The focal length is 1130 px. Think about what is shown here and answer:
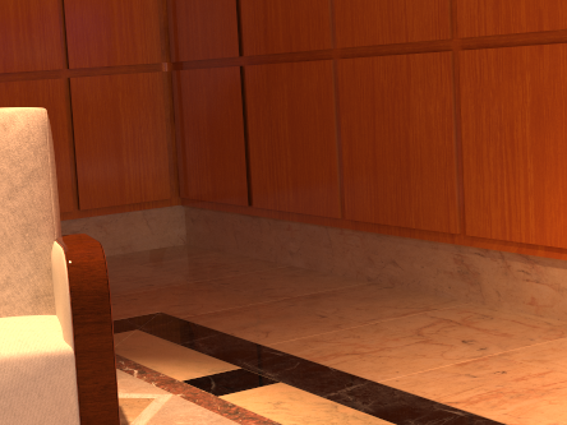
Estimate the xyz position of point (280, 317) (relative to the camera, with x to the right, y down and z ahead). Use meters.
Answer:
(-0.02, 0.43, 4.71)

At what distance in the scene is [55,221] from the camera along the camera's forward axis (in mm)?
3271

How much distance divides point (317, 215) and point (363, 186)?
15.8 inches

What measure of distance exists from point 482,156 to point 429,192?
0.36 m

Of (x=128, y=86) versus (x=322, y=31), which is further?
(x=128, y=86)

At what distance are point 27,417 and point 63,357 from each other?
18cm

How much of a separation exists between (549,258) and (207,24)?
8.44 feet

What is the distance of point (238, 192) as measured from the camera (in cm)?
615

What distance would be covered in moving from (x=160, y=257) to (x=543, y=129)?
2706 mm

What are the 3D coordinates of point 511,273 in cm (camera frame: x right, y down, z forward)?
(90, 24, 461)

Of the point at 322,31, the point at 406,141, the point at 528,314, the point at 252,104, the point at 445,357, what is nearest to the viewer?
the point at 445,357

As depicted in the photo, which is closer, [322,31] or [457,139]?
[457,139]

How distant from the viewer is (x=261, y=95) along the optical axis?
5.85 meters

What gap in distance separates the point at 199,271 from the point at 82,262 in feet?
9.80

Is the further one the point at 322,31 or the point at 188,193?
the point at 188,193

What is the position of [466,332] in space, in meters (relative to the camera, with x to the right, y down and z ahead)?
(0.68, 0.45, 4.31)

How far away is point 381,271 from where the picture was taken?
5.29 metres

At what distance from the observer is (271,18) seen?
569 centimetres

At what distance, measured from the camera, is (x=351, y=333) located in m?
4.37

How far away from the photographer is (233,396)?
11.8 feet

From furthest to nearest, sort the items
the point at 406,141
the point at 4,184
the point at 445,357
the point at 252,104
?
the point at 252,104 > the point at 406,141 > the point at 445,357 > the point at 4,184

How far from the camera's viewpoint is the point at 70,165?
6315mm

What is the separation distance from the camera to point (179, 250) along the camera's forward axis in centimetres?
657
